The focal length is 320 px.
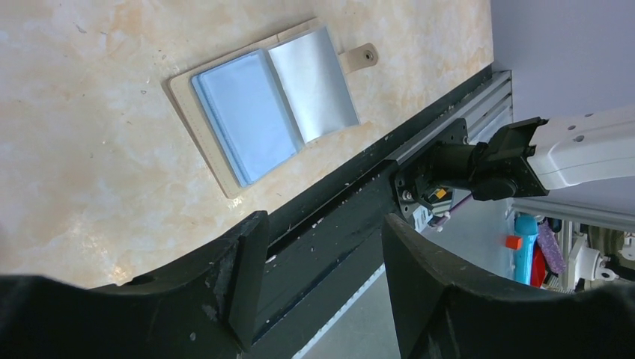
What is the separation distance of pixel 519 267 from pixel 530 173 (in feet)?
1.824

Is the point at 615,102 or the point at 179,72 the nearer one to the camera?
the point at 179,72

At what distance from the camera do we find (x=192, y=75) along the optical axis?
0.233 metres

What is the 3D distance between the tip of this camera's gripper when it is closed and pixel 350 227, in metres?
0.232

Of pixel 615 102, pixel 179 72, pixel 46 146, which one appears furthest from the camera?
pixel 615 102

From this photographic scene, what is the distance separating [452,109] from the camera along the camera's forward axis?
1.719 ft

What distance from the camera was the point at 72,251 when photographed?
203mm

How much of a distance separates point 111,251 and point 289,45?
208 millimetres

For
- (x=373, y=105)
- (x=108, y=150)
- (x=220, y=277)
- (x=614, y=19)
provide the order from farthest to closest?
(x=614, y=19)
(x=373, y=105)
(x=108, y=150)
(x=220, y=277)

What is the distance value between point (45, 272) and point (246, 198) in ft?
0.463

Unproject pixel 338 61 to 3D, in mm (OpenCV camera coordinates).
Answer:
(14, -105, 288)

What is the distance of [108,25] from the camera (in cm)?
19.9

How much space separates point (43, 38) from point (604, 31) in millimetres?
709

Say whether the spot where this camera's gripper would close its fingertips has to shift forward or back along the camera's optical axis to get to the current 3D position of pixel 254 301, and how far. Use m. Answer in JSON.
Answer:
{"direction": "back", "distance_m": 0.028}

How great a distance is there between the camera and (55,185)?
19.3cm

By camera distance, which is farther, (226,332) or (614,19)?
(614,19)

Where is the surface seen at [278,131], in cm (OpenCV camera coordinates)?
(-3.9, -4.2, 28.2)

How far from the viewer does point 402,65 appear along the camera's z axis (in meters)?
0.403

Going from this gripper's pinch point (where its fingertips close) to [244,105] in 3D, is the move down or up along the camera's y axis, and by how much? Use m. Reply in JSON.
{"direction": "up", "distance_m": 0.079}

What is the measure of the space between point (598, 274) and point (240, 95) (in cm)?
142.7

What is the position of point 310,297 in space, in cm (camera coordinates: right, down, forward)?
(-1.3, 12.6, 34.4)

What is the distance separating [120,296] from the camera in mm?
43

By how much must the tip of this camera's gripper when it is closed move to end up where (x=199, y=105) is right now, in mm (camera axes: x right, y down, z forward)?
(-92, -75, 90)

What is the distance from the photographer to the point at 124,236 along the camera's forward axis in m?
0.222

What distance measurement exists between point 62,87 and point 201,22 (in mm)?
101

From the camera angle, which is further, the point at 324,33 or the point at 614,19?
the point at 614,19

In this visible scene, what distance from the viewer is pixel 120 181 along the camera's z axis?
216 millimetres
